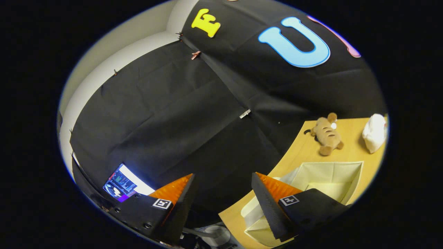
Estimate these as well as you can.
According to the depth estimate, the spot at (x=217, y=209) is 0.73m from the camera.
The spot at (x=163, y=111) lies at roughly 0.68m from the camera.
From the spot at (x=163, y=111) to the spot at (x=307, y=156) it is 0.87m.
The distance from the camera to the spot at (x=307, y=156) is 0.38m.
